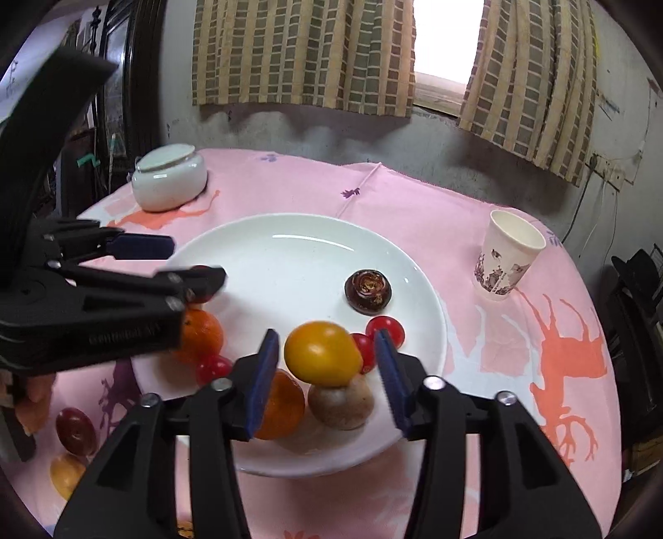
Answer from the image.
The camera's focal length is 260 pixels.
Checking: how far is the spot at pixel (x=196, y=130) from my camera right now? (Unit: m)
approximately 1.008 m
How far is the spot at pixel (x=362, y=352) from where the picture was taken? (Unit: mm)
approximately 167 mm
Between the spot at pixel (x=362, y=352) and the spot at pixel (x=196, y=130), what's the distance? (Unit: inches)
approximately 51.8 in
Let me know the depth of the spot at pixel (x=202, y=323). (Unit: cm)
approximately 16.1 cm
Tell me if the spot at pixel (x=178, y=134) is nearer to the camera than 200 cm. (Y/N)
Y
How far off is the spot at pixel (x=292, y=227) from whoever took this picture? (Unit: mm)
approximately 280 mm
